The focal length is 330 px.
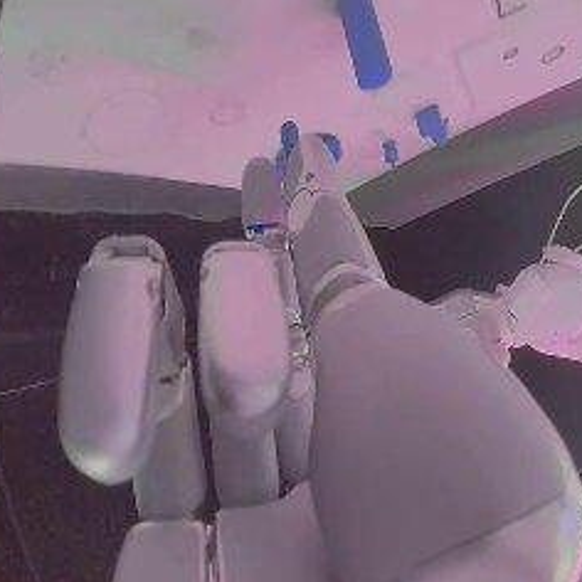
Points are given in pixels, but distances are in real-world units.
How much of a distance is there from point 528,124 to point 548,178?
342mm

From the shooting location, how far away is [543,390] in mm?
884

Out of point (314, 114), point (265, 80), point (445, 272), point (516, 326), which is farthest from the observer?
point (445, 272)

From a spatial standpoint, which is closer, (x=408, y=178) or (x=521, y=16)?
(x=521, y=16)

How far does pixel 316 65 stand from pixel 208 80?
6.7 cm

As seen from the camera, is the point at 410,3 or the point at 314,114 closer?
the point at 410,3

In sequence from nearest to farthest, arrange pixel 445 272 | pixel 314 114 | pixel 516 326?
pixel 314 114 < pixel 516 326 < pixel 445 272

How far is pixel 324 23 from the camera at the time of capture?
0.161m

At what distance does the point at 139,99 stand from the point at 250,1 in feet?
0.278

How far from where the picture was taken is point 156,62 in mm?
161

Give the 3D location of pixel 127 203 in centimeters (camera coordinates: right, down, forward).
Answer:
(-15.5, -6.2, 29.7)

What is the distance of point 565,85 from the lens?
0.824 feet

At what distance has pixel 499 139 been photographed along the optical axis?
0.387 m

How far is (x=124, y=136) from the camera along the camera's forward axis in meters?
0.211

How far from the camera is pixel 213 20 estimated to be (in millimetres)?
146

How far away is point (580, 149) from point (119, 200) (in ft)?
2.783

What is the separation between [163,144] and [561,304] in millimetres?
407

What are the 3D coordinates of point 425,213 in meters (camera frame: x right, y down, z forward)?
(0.333, -0.158, 0.778)

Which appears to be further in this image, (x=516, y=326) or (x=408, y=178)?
(x=408, y=178)

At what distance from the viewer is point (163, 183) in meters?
0.289

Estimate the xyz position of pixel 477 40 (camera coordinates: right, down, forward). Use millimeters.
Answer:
(121, -142, 179)

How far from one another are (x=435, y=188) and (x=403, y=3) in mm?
474

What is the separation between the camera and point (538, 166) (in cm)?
58.8
